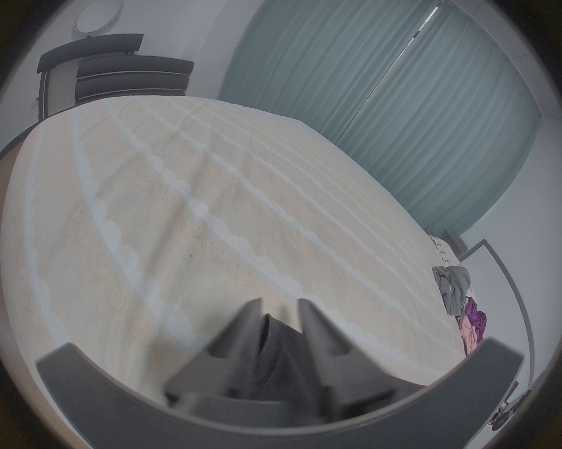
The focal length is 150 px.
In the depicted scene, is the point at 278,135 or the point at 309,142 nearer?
the point at 278,135

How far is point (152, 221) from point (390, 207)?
31.56 inches

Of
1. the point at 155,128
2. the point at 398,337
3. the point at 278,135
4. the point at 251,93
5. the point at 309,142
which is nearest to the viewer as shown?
the point at 398,337

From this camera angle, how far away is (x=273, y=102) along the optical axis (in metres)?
1.34

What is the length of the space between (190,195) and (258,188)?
0.287 ft

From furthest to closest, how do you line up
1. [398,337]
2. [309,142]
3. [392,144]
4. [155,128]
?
[392,144], [309,142], [155,128], [398,337]

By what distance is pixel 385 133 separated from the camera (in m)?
1.05

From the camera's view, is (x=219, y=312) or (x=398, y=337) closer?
(x=219, y=312)

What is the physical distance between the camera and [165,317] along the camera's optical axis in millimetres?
71

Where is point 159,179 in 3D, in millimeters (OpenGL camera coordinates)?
(-124, 46, -127)

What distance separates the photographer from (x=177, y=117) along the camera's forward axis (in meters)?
0.22

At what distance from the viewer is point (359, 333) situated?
12.7 centimetres

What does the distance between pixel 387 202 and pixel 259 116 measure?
0.69 meters

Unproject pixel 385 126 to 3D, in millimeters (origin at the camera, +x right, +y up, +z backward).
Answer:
(918, 864, -1017)

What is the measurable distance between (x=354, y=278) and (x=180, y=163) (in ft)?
0.84

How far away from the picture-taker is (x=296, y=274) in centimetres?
14.1

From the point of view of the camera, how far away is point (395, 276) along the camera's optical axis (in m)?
0.23

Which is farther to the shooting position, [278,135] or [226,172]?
[278,135]

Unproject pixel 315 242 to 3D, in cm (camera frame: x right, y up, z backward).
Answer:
(4.3, -2.2, -18.2)

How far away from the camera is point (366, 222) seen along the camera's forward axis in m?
0.31

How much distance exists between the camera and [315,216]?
0.22m

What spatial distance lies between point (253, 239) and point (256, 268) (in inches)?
1.14
